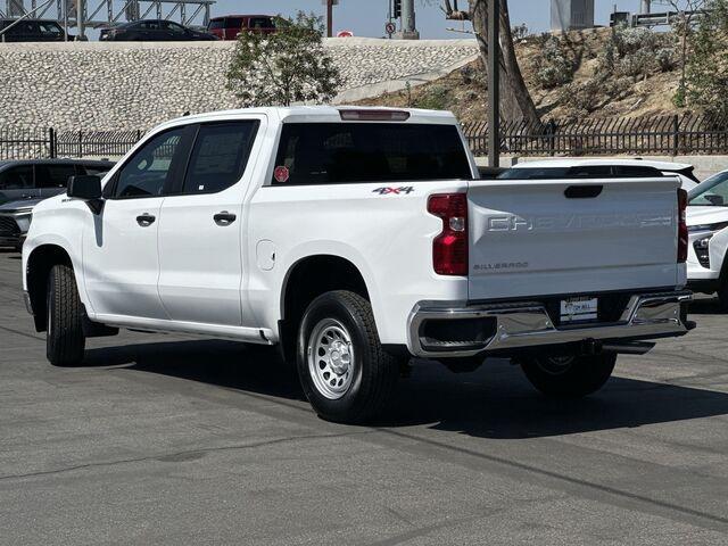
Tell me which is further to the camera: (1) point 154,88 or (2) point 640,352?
(1) point 154,88

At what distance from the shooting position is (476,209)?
25.7 feet

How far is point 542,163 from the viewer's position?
1773cm

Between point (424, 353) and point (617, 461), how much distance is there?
4.06ft

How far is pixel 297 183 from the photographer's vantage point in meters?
9.40

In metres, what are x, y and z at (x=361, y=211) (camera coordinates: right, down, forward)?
(-0.02, -0.38, 8.30)

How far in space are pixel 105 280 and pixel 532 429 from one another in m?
3.87

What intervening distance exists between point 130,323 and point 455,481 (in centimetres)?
432

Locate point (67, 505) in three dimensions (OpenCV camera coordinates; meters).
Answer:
(-1.41, 1.11, 6.53)

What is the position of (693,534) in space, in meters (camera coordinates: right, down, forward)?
(1.44, 1.14, 5.98)

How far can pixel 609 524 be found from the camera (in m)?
6.13

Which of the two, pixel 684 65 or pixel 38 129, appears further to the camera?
pixel 38 129

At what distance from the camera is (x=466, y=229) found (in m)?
7.83

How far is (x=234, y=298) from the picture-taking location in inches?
368

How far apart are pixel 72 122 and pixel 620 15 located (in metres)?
24.7

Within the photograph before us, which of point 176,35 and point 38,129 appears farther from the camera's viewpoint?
point 176,35

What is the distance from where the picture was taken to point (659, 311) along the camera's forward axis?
28.6 ft

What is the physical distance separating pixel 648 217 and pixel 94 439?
3.70m

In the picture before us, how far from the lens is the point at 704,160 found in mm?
29047

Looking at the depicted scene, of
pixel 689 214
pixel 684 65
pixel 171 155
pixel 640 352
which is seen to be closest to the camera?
pixel 640 352

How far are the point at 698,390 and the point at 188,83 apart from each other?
56619 mm

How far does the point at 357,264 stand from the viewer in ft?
27.3

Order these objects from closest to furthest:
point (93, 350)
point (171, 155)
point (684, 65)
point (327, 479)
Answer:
point (327, 479), point (171, 155), point (93, 350), point (684, 65)
